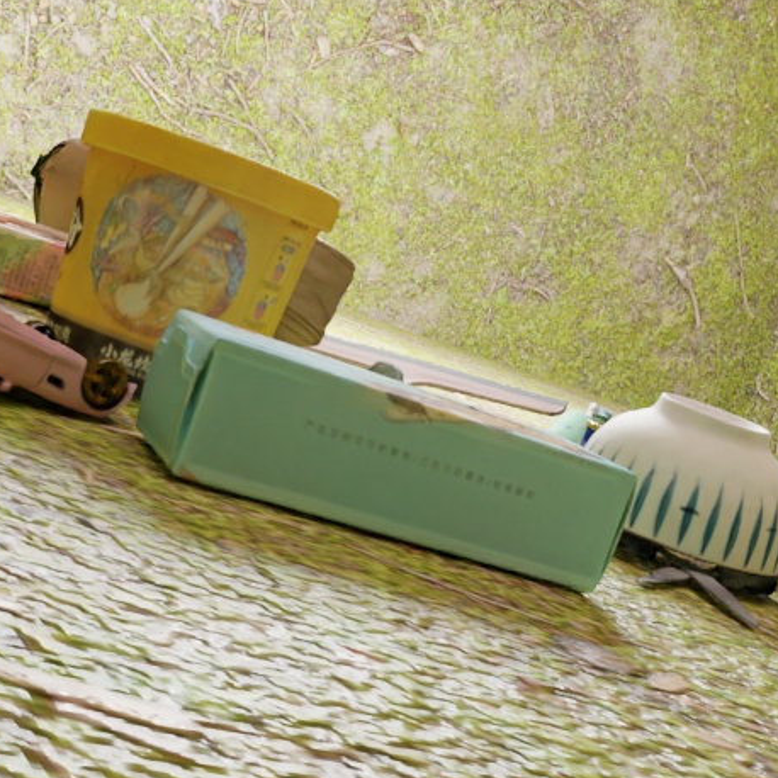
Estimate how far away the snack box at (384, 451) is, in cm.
57.9
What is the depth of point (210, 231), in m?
0.66
